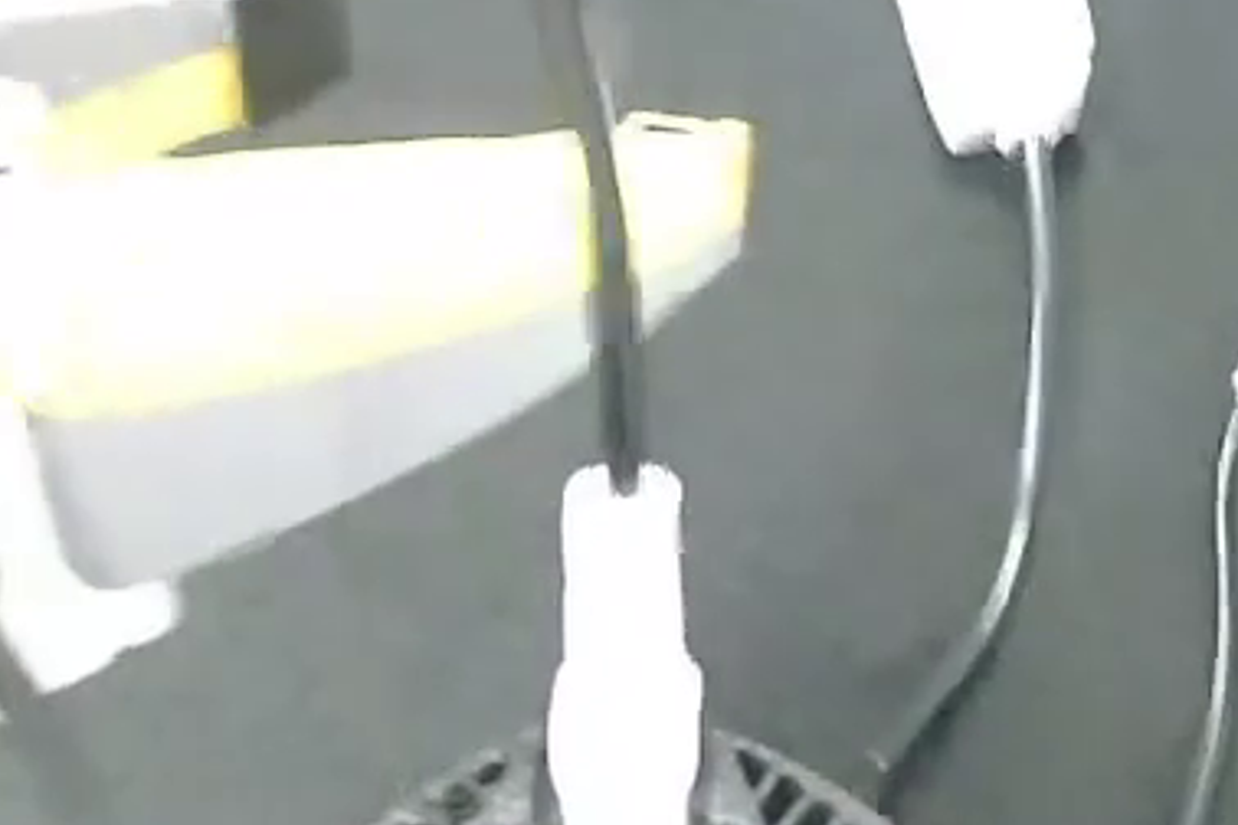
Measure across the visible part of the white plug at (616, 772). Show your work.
Physical size ~ 1.3 cm
Opposite edges: (548, 772), (699, 772)
Apparent size = 699 - 548 = 151 px
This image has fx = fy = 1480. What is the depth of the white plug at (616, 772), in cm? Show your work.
Depth = focal length * physical size / apparent size = 1480 * 1.3 / 151 = 12.7 cm
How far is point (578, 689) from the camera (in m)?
0.128
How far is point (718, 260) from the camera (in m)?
0.138
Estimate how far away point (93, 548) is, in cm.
12.6
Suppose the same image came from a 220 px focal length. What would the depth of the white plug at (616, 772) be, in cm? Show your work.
Depth = focal length * physical size / apparent size = 220 * 1.3 / 151 = 1.9 cm
